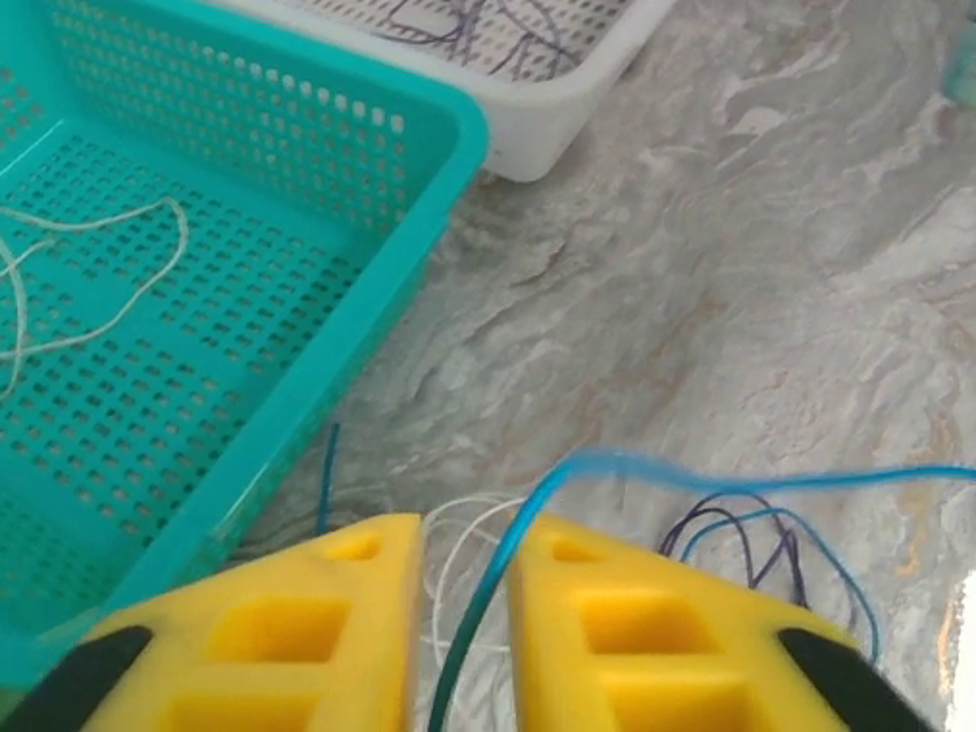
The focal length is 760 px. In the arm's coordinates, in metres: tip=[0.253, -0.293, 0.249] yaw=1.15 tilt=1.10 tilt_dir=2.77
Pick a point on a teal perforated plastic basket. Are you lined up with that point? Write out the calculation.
Teal perforated plastic basket: at (270, 51)
Spot straight below the gripper: below the image
Error right in the image ≈ -0.102 m
Error up in the image ≈ 0.270 m
Image right, in the arm's axes = (cos(yaw), sin(yaw)) = (cos(1.15), sin(1.15)) = (0.408, 0.913)
Image up, in the arm's axes = (-sin(yaw), cos(yaw)) = (-0.913, 0.408)
Move = error right × image right + error up × image up = -0.102 × (0.408, 0.913) + 0.270 × (-0.913, 0.408) = (-0.288, 0.017) m
New position = tip + move = (0.253, -0.293) + (-0.288, 0.017) = (-0.035, -0.276) m
Length of the move = √((-0.288)² + 0.017²) = 0.289 m
Lined up (within 0.02 m)? 0.289 ≥ 0.02, so no
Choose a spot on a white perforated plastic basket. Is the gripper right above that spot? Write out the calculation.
White perforated plastic basket: at (636, 39)
Spot straight below the gripper: below the image
Error right in the image ≈ 0.067 m
Error up in the image ≈ 0.258 m
Image right, in the arm's axes = (cos(yaw), sin(yaw)) = (cos(1.15), sin(1.15)) = (0.408, 0.913)
Image up, in the arm's axes = (-sin(yaw), cos(yaw)) = (-0.913, 0.408)
Move = error right × image right + error up × image up = 0.067 × (0.408, 0.913) + 0.258 × (-0.913, 0.408) = (-0.208, 0.166) m
New position = tip + move = (0.253, -0.293) + (-0.208, 0.166) = (0.045, -0.127) m
Length of the move = √((-0.208)² + 0.166²) = 0.266 m
Lined up (within 0.02 m)? 0.266 ≥ 0.02, so no
